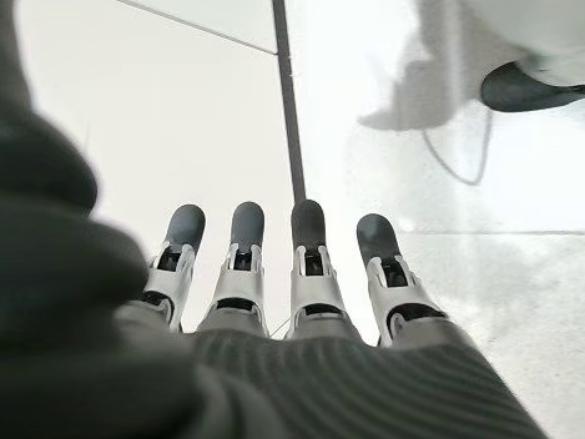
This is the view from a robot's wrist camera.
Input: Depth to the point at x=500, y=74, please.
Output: 49.9 centimetres
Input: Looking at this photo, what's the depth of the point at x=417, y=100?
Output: 56.6 centimetres
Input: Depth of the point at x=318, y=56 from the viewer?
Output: 61.2 centimetres
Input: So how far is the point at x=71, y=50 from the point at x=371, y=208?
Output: 47.3 centimetres
